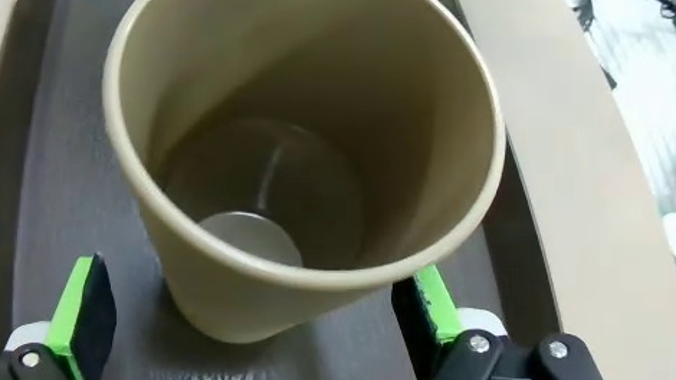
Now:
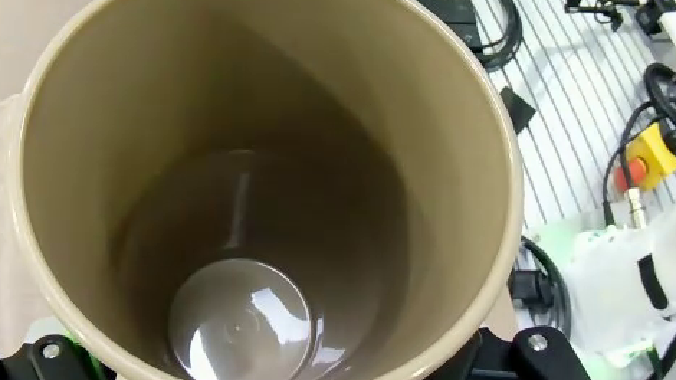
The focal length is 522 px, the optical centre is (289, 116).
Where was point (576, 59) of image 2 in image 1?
[640, 46]
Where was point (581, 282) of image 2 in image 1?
out of view
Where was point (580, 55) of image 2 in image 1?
[643, 43]
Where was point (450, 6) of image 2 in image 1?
out of view
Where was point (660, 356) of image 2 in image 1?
out of view
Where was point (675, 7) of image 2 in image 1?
out of view
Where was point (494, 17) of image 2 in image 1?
out of view
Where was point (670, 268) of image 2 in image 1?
out of view
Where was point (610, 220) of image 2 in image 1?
out of view
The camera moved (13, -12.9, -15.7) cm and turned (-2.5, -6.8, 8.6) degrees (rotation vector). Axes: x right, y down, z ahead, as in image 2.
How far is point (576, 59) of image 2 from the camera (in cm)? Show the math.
Match in image 1: (640, 46)
Lens distortion: too large to triangulate
Estimated depth ≈ 75.7 cm
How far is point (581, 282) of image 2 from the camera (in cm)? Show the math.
Match in image 1: out of view, so can't triangulate
Estimated depth ≈ 51.3 cm
